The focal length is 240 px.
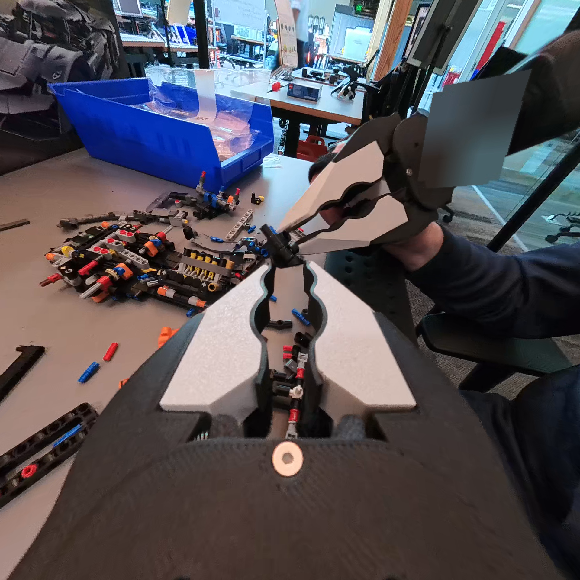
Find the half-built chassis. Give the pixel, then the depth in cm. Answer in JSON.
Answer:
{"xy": [138, 266], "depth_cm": 24.7}

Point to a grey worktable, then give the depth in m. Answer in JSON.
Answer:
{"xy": [56, 317], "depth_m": 0.218}

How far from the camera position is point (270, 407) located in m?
0.186

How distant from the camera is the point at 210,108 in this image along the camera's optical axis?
48.8 centimetres

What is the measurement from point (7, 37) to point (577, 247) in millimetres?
797

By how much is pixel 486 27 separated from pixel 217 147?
535.0cm

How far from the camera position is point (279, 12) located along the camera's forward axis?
1.514m

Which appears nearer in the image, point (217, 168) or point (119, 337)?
point (119, 337)

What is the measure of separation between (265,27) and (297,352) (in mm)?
5943

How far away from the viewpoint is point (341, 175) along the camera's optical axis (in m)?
0.169

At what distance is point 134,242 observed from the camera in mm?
260

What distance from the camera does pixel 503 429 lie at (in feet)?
0.914

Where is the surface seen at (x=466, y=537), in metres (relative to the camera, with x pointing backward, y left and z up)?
(-0.040, -0.029, -0.040)

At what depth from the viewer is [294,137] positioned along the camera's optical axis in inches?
59.30

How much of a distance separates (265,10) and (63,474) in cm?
606.3

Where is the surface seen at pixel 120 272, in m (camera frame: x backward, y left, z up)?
(-0.228, 0.159, 0.017)

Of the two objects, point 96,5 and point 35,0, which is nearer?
point 35,0

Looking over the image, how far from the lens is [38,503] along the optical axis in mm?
138

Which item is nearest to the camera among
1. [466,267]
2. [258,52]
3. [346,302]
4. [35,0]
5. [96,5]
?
[346,302]
